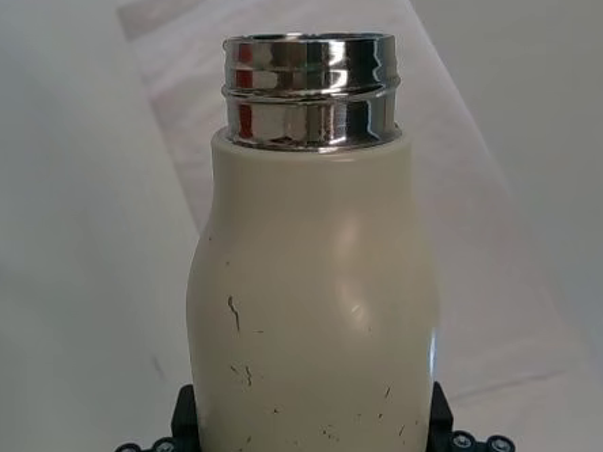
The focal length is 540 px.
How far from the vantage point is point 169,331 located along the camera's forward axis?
407 mm

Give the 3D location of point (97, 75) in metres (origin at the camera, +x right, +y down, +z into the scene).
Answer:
(-0.191, -0.141, 0.495)

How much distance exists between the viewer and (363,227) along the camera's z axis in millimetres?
121

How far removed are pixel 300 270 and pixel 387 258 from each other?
0.069 feet

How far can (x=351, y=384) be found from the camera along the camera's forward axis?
5.06 inches

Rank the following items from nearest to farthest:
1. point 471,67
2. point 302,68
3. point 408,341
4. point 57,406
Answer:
point 302,68 → point 408,341 → point 57,406 → point 471,67

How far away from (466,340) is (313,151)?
46.2 cm

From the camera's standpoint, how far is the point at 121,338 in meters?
0.345

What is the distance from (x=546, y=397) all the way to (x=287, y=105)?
0.494 metres

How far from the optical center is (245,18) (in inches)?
25.41

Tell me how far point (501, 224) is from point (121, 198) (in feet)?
1.194

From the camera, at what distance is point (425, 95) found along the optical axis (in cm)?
57.9

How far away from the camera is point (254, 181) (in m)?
0.119

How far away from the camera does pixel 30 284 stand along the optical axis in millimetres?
288

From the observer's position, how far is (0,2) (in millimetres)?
389

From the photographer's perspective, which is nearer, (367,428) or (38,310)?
(367,428)

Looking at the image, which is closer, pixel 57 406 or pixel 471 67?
pixel 57 406

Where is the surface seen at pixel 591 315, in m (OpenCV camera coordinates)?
(0.377, 0.117, 0.699)

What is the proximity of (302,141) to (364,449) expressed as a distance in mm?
81

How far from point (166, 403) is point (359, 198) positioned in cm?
29.0

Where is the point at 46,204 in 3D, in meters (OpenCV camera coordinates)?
(-0.161, -0.014, 0.333)

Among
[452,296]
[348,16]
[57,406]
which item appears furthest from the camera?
[348,16]

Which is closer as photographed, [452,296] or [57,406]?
[57,406]
